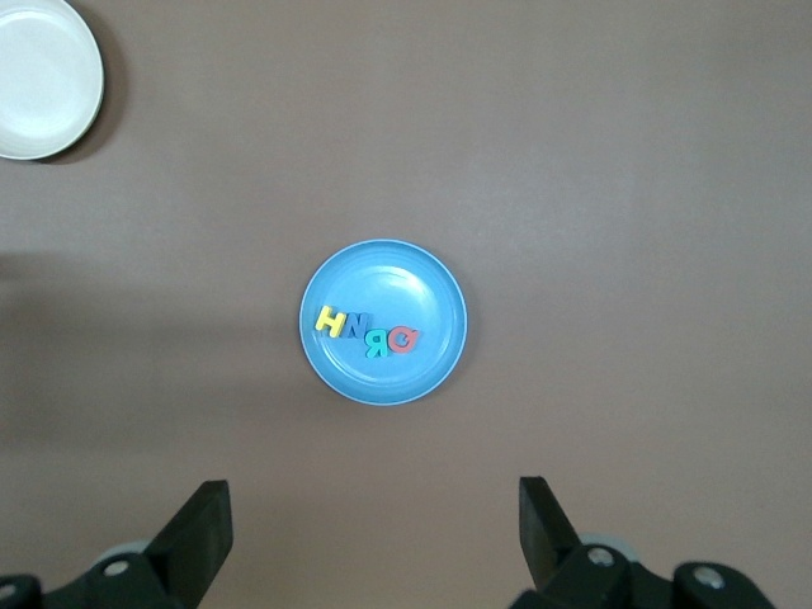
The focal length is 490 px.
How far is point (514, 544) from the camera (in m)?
0.625
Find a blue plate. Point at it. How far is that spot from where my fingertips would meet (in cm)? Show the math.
Where the fingertips would meet: pixel (376, 485), depth ≈ 16.4 cm
Blue plate: pixel (382, 316), depth ≈ 59.9 cm
Ahead = object depth - fingertip depth = 59.9 - 16.4 = 43.5 cm
Right of the fingertips ≈ -2.1 cm
Down from the fingertips ≈ -4.8 cm
Straight-line distance = √(ahead² + right² + down²) = √(43.5² + (-2.1)² + (-4.8)²) = 43.8 cm
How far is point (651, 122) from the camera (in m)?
0.577
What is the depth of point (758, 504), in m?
0.612
